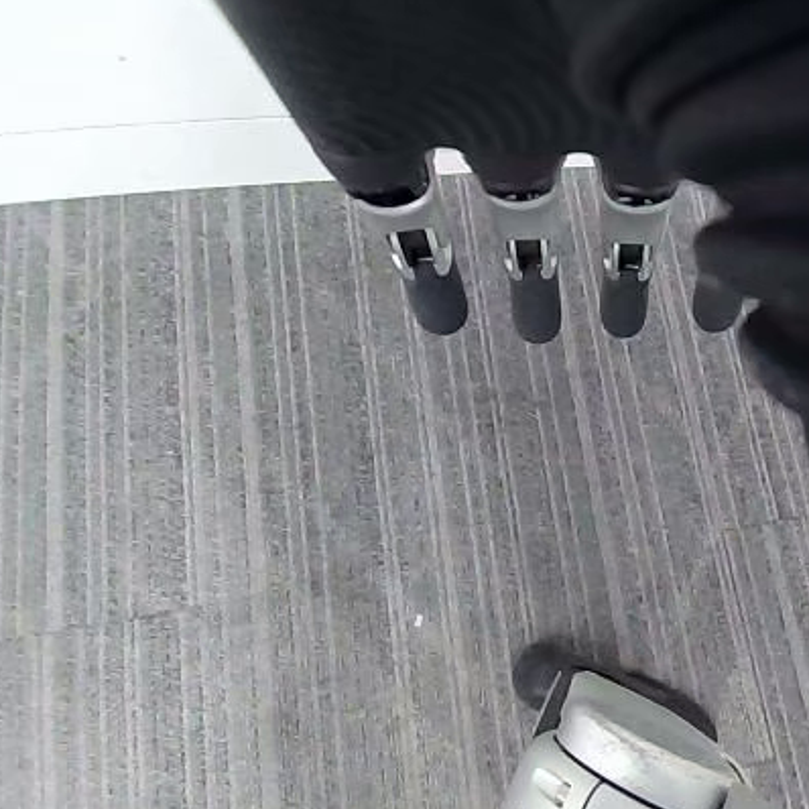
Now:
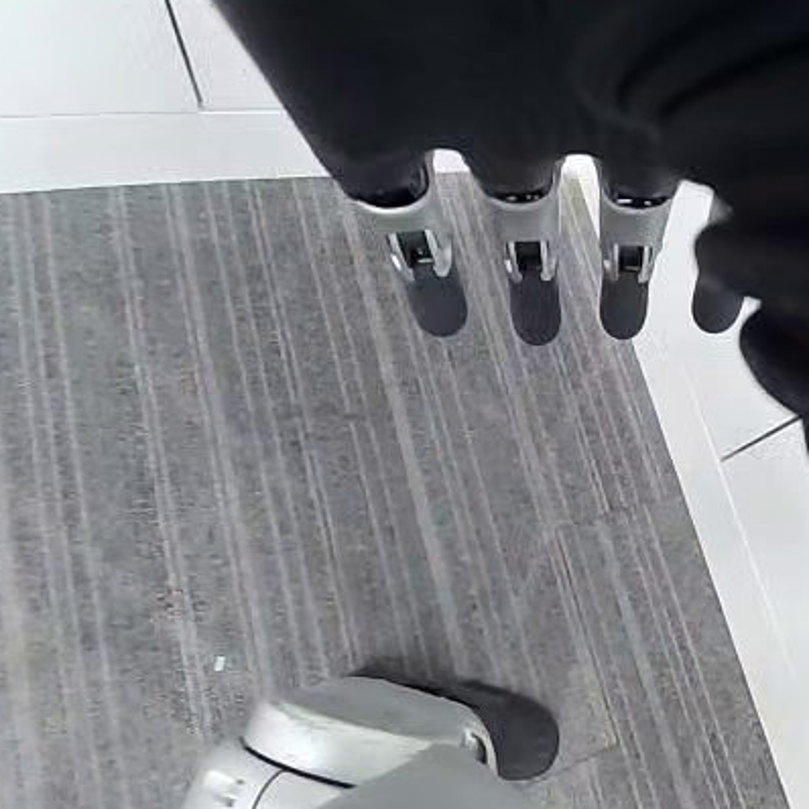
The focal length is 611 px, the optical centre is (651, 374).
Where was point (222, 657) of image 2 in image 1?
[421, 615]
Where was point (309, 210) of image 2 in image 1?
hidden
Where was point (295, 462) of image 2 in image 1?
[489, 442]
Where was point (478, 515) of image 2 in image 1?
[648, 509]
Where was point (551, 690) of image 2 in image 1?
[710, 692]
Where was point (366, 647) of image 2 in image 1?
[542, 623]
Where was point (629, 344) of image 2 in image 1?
hidden
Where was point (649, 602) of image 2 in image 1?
out of view
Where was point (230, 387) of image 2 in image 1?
[437, 369]
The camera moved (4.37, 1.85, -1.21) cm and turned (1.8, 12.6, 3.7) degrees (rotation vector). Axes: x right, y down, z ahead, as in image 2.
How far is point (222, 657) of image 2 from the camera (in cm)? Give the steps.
In image 1: (421, 615)
Lens distortion: small
With the camera's turn undone = (421, 615) rotated by (-1.8, -12.6, -3.7) degrees = (266, 688)
Shift in x = 266 - 222 = 44 px
Pixels from centre = 266 - 651 = -385 px
Depth = (focal length * move right - pixels from centre * move ahead) / shift = (611 * 4.37 - (-385) * (-1.21)) / 44 = (2670.07 - 465.85) / 44 = 2204.22 / 44 = 50.1 cm
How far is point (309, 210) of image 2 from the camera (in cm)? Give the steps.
In image 1: hidden, so can't triangulate
Depth: about 60.8 cm
